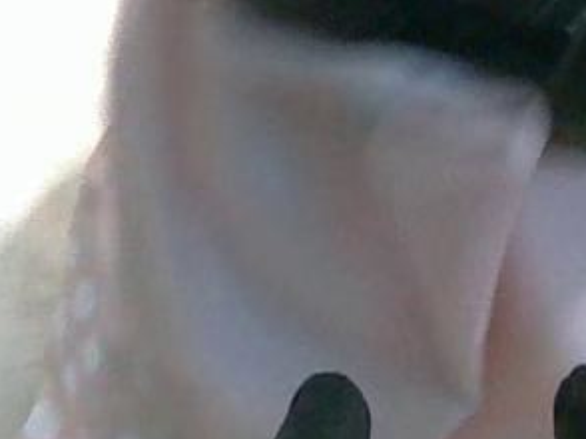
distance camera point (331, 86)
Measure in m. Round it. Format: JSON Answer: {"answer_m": 0.12}
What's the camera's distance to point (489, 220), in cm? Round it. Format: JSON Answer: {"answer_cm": 11}
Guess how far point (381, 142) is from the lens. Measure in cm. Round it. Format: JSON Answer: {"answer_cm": 11}
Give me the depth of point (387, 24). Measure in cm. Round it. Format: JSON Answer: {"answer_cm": 11}
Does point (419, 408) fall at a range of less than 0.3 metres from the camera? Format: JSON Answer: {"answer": true}
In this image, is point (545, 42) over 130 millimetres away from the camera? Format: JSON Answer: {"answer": false}
